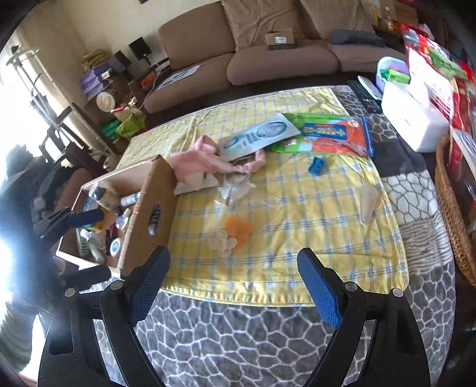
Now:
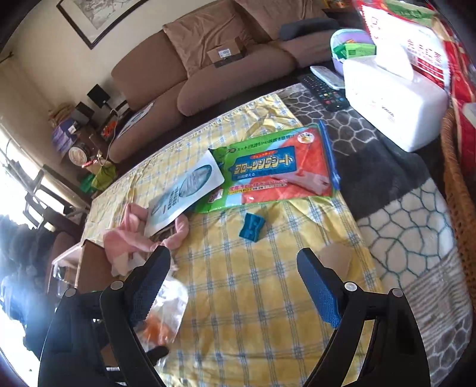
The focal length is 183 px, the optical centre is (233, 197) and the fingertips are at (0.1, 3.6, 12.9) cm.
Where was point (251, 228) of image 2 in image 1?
[317, 166]
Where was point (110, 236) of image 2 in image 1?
[186, 156]
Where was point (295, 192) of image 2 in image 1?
[346, 151]
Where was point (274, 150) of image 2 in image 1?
[332, 124]
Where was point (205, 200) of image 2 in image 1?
[279, 144]
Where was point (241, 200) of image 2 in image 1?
[311, 148]
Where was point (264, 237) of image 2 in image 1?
[324, 174]
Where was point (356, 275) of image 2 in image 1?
[380, 205]
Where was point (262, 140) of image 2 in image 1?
[323, 116]
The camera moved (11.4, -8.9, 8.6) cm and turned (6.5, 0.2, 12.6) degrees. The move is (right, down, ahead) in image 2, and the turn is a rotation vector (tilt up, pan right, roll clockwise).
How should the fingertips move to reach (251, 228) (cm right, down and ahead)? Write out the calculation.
Match in image 1: (317, 166)
Lens distortion: too large to triangulate
Estimated depth ≈ 21.8 cm
Right of the camera = (x - centre x) * depth / focal length = (251 - 233) * 21.8 / 183 = 2.1 cm
Down from the camera = (y - centre y) * depth / focal length = (228 - 197) * 21.8 / 183 = 3.7 cm
Offset = (right, down, depth) - fingertips = (2.1, 3.7, 21.8) - (0.1, 3.6, 12.9) = (2.0, 0.1, 8.9) cm
Between the fingers? no
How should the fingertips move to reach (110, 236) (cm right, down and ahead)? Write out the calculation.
Match in image 1: (186, 156)
Lens distortion: too large to triangulate
Estimated depth ≈ 26.9 cm
Right of the camera ≈ -22.2 cm
Down from the camera ≈ 7.0 cm
Offset = (right, down, depth) - fingertips = (-22.2, 7.0, 26.9) - (0.1, 3.6, 12.9) = (-22.3, 3.4, 14.0) cm
Between the fingers? no
